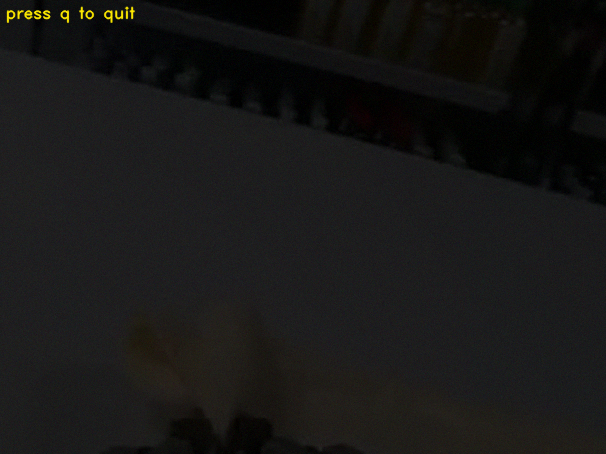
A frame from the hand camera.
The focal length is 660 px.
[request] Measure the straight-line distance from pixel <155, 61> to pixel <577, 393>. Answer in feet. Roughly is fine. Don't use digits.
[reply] Four feet.
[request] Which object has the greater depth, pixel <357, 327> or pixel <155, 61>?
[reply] Pixel <155, 61>.
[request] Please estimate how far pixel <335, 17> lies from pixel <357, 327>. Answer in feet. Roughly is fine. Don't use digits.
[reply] Four feet.
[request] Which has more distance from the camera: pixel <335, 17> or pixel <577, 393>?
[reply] Pixel <335, 17>.
